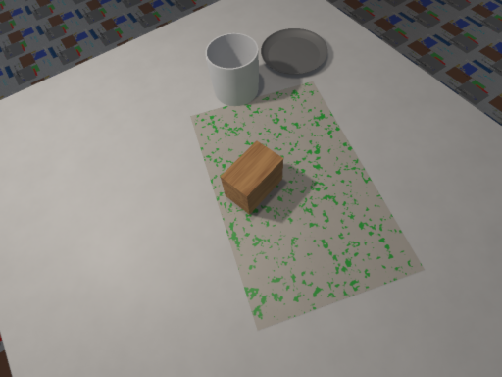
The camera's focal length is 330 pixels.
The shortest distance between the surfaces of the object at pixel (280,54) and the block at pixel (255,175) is 21.3 centimeters.
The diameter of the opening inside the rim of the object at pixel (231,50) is 9.0 centimeters.
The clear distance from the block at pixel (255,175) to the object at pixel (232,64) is 13.6 centimeters.
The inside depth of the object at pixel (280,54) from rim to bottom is 1.1 centimeters.
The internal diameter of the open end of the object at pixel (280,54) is 13.9 centimeters.
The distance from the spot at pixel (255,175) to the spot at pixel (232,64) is 29.2 centimeters.
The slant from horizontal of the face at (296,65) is 0°.
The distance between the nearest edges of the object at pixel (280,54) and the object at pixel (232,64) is 3.7 centimeters.
